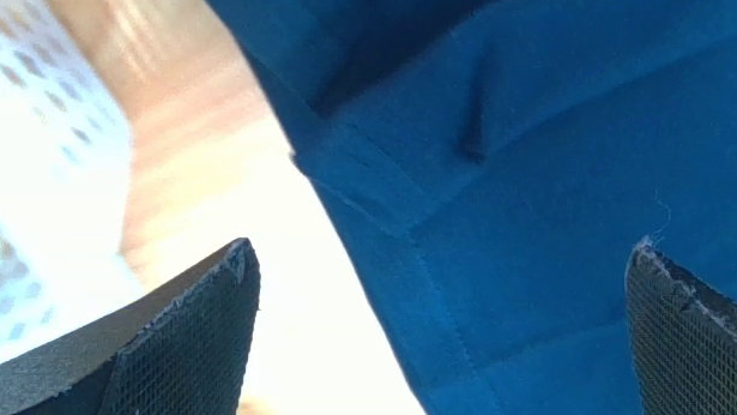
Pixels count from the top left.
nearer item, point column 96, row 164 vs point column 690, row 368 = Point column 690, row 368
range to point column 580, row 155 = 23.9 cm
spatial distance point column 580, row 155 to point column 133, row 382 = 17.7 cm
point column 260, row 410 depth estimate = 30.0 cm
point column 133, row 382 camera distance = 9.4 cm
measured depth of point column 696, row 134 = 23.2 cm
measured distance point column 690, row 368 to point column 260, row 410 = 21.8 cm
